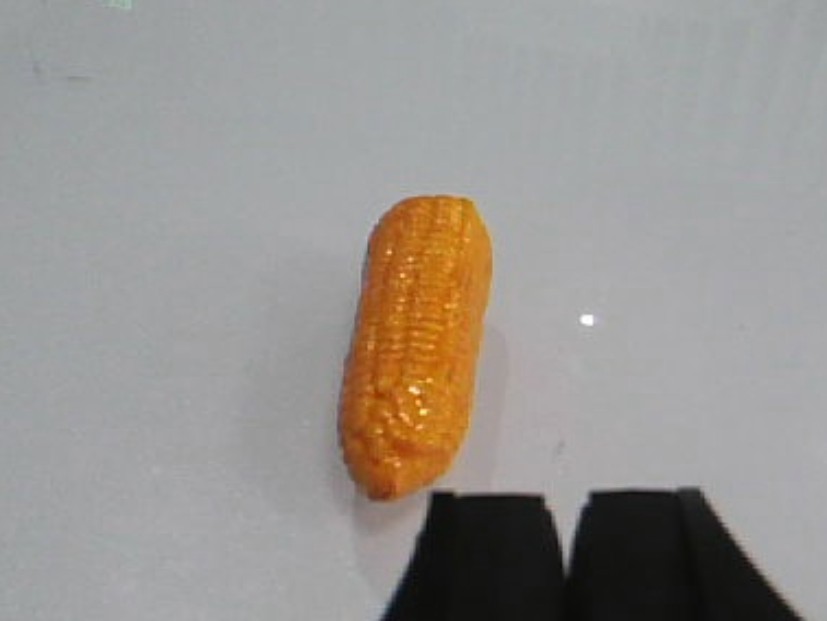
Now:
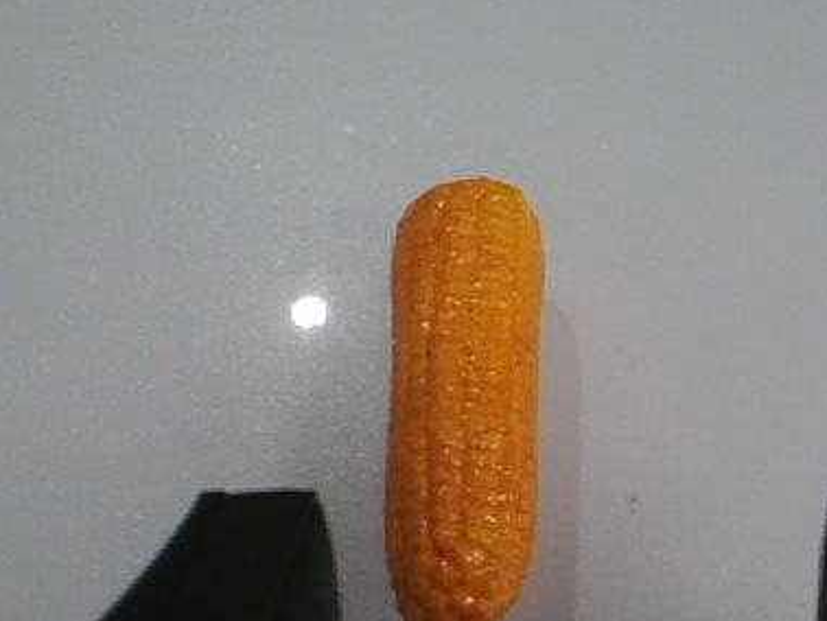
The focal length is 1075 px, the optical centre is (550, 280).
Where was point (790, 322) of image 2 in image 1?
[683, 347]
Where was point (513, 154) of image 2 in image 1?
hidden
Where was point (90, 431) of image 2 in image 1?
[73, 352]
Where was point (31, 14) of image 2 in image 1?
[78, 110]
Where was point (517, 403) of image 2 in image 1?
[456, 316]
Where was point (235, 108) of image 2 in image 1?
[237, 179]
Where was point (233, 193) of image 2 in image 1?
[226, 226]
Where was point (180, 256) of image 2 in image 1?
[174, 257]
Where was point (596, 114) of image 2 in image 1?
[533, 214]
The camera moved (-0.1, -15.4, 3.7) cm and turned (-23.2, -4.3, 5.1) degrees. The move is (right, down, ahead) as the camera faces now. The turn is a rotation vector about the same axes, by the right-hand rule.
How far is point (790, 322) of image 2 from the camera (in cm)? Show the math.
In image 1: (683, 347)
Lens distortion: small
With the camera's turn undone = (683, 347) rotated by (23.2, 4.3, -5.1) degrees = (763, -123)
Disparity in y = -123 - 322 = -445 px
Pixels from centre = -123 - 280 = -403 px
Depth = (focal length × move down - pixels from centre × move ahead) / disparity = (1075 × (-15.4) - (-403) × 3.7) / (-445) = (-16555 - (-1491.1)) / (-445) = -15063.9 / (-445) = 33.9 cm
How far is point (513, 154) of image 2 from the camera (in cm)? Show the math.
In image 1: hidden, so can't triangulate
Depth by eye ≈ 37.5 cm
